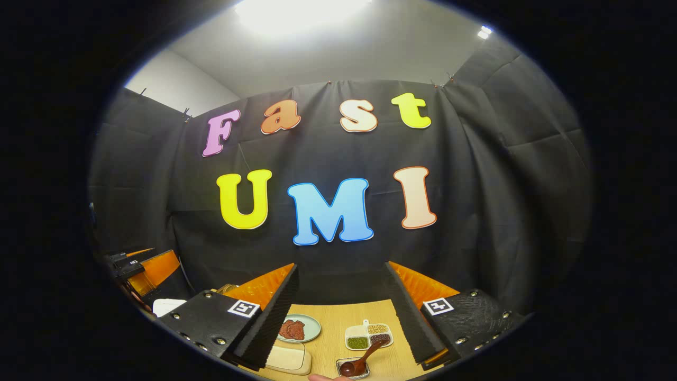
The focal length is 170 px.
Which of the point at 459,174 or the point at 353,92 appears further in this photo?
the point at 353,92

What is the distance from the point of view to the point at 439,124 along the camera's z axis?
738mm

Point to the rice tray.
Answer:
[288,357]

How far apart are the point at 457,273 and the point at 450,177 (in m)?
0.523

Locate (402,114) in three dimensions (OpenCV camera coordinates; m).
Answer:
(0.337, -0.481, 0.769)

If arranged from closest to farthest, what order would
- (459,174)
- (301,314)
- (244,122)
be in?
1. (301,314)
2. (459,174)
3. (244,122)

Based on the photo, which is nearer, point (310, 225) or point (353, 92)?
point (310, 225)

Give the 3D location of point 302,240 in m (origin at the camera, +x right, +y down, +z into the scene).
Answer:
(-0.155, 0.225, 0.683)

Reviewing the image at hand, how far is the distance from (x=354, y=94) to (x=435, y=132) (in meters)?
0.514

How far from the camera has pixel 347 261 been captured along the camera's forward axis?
2.173ft

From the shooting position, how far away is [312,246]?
67.9cm

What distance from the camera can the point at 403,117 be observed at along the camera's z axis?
2.508 feet

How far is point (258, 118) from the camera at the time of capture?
794 millimetres

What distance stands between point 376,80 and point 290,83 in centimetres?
142.7

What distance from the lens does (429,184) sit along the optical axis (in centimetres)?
69.2

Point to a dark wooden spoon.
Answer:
(360,363)

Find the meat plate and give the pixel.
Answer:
(299, 328)

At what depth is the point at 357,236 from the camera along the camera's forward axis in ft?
2.221

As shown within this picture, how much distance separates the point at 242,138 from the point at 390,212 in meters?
0.860

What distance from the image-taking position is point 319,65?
1371mm
